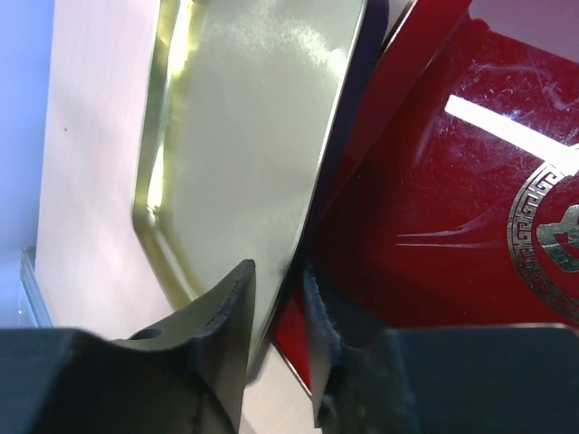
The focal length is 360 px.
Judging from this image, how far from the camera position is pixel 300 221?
0.150 m

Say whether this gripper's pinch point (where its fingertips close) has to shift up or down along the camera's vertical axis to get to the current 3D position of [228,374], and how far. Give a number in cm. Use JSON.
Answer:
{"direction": "down", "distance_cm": 1.9}

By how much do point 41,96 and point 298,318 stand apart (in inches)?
19.48

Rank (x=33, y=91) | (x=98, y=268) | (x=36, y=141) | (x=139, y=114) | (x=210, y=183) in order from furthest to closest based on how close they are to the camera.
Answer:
(x=36, y=141) → (x=33, y=91) → (x=98, y=268) → (x=139, y=114) → (x=210, y=183)

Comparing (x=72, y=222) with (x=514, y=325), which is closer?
(x=514, y=325)

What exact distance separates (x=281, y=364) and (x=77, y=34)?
1.185 ft

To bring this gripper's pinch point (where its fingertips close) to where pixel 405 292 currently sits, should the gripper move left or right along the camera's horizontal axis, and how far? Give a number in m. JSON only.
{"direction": "right", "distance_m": 0.049}

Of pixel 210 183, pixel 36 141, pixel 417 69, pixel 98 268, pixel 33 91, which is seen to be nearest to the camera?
pixel 417 69

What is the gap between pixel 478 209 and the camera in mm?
116

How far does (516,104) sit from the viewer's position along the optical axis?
0.106m

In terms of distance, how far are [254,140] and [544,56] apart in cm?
11.3

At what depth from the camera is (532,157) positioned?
0.105m

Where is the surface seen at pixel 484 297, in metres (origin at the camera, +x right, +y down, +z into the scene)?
(0.064, 0.026, 0.117)

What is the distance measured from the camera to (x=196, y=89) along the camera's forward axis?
0.205 meters

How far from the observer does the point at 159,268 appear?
0.762 ft

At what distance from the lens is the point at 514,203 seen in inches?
4.29

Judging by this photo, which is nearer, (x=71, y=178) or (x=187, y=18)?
(x=187, y=18)

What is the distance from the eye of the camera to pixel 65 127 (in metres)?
0.398

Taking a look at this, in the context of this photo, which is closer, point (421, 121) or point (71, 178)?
point (421, 121)

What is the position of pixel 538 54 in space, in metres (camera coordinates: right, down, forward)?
(0.071, -0.047, 0.101)

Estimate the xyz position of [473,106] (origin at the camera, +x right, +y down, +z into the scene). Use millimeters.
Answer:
(59, -37, 114)

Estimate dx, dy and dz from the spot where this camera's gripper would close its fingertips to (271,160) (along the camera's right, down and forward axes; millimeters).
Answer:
(-3, -46, 13)

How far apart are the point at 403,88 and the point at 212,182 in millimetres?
114

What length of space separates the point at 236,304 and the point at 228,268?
9.6 cm

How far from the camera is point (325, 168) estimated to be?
13.3 centimetres

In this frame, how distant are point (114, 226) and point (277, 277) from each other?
0.745 feet

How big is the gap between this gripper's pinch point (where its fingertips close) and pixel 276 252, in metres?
0.015
